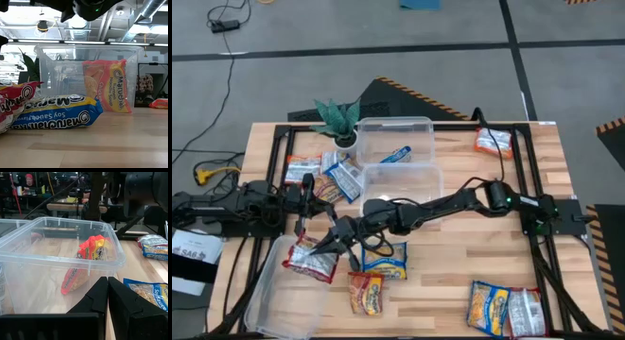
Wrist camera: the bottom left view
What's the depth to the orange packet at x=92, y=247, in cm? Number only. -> 35.8
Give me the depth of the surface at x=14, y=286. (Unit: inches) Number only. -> 9.7
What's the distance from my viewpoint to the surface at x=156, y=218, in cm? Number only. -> 76.6
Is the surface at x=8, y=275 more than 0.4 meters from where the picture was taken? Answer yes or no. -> No
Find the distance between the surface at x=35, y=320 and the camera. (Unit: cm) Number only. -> 3.5
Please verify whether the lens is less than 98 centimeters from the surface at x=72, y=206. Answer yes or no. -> No
